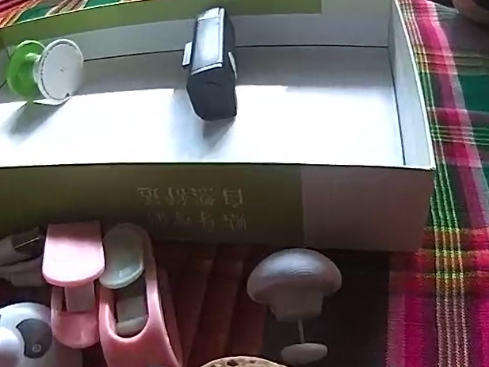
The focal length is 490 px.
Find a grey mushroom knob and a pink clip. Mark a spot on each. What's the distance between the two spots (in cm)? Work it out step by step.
Grey mushroom knob: pixel (290, 280), depth ~ 12.5 cm
Pink clip: pixel (74, 245), depth ~ 13.2 cm
Offset in the image plane ~ 6.2 cm
Depth offset = 13.2 - 12.5 = 0.7 cm
Straight-line distance = sqrt(offset in the image plane**2 + depth offset**2) = sqrt(6.2**2 + 0.7**2) = 6.2 cm
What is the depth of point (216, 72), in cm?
18.8
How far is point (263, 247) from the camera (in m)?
0.159
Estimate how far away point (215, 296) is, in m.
0.150
